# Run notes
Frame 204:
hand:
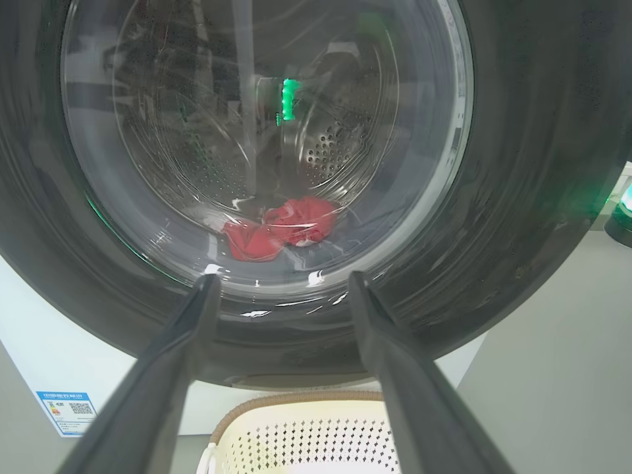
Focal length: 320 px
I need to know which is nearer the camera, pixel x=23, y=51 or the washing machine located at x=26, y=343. pixel x=23, y=51
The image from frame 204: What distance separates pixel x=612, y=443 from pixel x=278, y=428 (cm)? approx. 58 centimetres
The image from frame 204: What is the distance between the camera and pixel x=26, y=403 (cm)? approx. 51 centimetres
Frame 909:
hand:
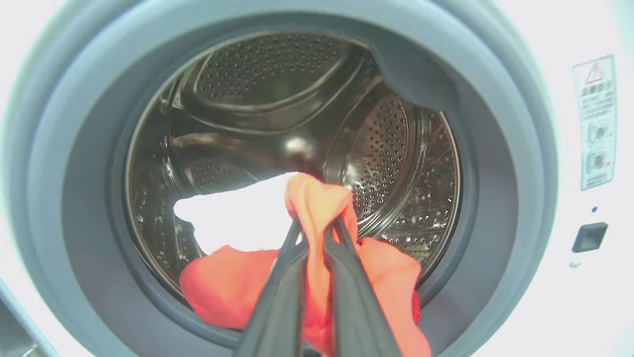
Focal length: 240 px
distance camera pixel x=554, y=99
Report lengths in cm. approx. 12 centimetres
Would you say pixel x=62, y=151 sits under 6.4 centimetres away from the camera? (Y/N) N
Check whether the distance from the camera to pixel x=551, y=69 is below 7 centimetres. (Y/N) N
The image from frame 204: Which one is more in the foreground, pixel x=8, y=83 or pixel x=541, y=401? pixel x=8, y=83
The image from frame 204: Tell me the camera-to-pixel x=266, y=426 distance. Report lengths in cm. approx. 42 centimetres
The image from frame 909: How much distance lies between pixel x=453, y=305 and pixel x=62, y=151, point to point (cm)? approx. 29 centimetres
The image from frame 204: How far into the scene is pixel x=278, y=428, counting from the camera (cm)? approx. 43 centimetres
